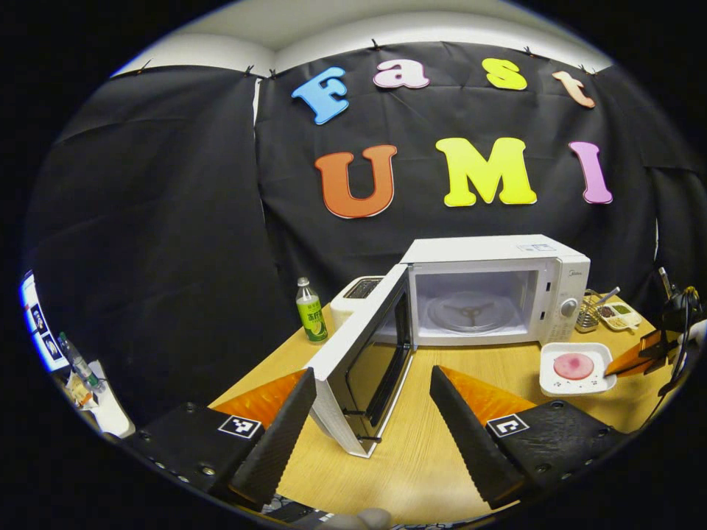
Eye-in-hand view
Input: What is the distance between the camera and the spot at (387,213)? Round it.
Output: 79 cm
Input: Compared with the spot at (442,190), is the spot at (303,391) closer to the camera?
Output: Yes
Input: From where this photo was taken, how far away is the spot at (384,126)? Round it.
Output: 71 cm
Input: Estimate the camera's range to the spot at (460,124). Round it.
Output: 63 cm
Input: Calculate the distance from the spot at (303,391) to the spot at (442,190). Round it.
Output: 79 cm
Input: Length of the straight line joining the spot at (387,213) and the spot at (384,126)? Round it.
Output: 37 cm
